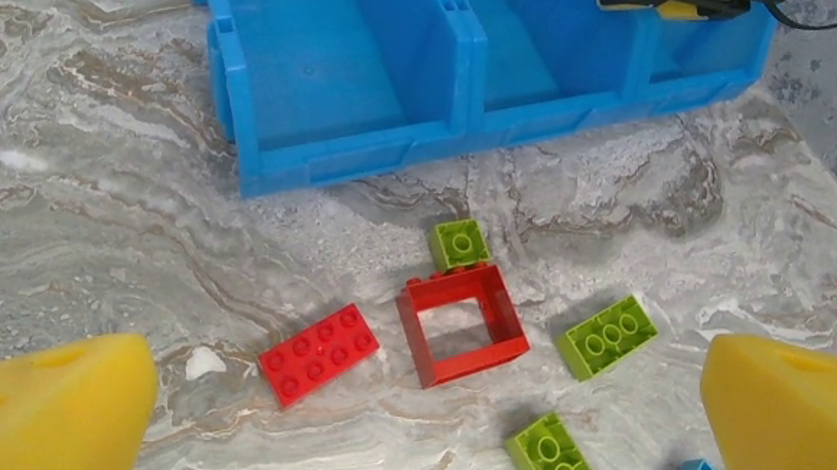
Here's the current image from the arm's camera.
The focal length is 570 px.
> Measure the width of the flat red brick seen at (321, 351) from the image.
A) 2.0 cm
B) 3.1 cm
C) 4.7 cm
B
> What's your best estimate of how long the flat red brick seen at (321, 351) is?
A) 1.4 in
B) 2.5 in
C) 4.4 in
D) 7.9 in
B
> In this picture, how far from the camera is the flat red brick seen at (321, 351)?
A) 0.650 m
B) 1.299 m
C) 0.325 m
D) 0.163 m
C
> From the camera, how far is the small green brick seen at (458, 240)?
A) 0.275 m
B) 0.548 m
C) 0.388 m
C
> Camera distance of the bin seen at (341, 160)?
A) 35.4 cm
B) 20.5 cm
A
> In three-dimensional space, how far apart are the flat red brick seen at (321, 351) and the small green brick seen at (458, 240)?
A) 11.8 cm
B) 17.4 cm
A
